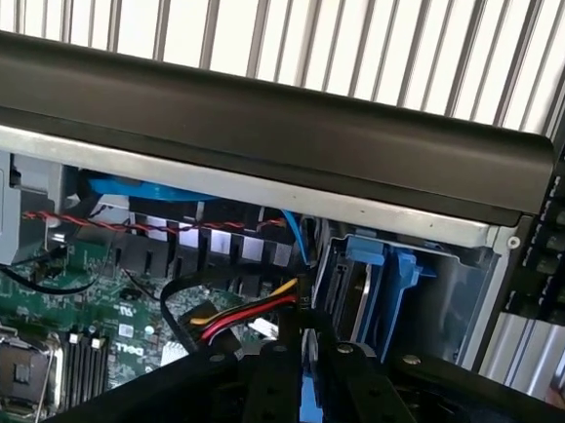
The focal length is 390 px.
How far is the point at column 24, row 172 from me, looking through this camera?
9.3in from the camera.
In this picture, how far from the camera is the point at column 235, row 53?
12.3in.
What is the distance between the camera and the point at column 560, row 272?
Close to 11.7in.
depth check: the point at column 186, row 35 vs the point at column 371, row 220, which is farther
The point at column 186, row 35, I'd say.
